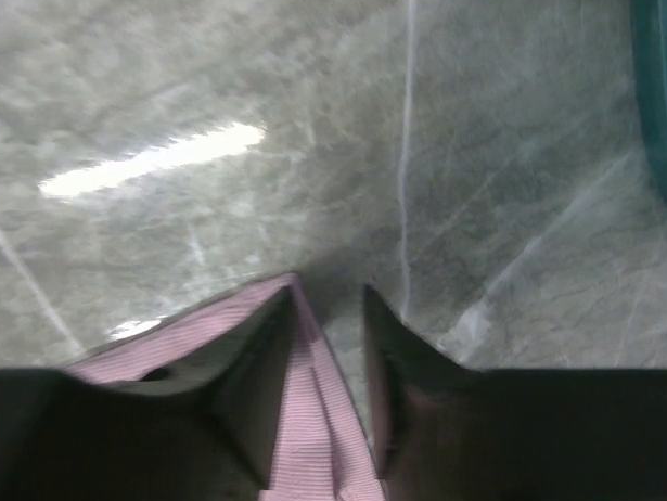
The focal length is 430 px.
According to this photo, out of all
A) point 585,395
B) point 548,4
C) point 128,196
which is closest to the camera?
point 585,395

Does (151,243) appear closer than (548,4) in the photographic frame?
No

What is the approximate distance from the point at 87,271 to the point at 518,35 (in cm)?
17.0

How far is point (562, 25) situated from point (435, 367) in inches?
4.62

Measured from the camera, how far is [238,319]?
161mm

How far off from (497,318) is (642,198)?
66mm

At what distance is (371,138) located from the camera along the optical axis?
0.142 m

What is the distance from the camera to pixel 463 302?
16.0 cm

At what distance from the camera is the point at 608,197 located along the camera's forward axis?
0.481 ft

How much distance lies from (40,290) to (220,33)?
0.116 meters

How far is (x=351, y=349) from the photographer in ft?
0.549

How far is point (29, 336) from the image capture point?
6.63 inches

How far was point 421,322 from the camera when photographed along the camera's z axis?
16.3 centimetres

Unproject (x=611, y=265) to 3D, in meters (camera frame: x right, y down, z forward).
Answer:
(0.103, 0.005, 0.154)

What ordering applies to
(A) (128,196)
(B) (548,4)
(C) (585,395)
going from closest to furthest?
(C) (585,395), (B) (548,4), (A) (128,196)

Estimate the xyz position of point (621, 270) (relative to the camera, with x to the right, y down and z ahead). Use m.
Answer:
(0.107, 0.007, 0.155)

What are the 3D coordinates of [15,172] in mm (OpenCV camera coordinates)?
(-110, -27, 148)

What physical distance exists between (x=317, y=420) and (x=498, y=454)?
15.9 cm

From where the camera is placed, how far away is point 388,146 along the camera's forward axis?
5.62 inches

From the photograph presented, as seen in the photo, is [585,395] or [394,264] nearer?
[585,395]

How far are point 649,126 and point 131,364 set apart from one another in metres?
0.207

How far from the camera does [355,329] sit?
16.5cm

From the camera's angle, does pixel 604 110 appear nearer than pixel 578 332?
Yes
